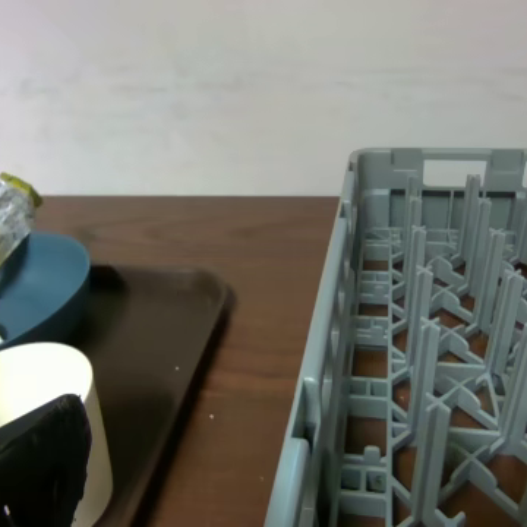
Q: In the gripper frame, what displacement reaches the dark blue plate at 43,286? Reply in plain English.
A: In the tool frame, the offset from the fingertips to the dark blue plate at 43,286 is 24.6 cm to the left, 12.7 cm down and 30.5 cm forward.
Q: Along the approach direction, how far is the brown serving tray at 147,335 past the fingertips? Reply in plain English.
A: That'd be 24.7 cm.
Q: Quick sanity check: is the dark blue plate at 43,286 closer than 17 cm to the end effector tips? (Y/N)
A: N
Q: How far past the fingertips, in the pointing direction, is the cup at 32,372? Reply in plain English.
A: The cup at 32,372: 12.3 cm.
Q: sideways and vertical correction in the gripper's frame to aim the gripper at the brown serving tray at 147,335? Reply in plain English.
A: Shift 13.5 cm to the left and 14.1 cm down.
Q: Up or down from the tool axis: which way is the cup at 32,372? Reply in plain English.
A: To aim directly at the cup at 32,372, the end effector must shift, in its own frame, down.
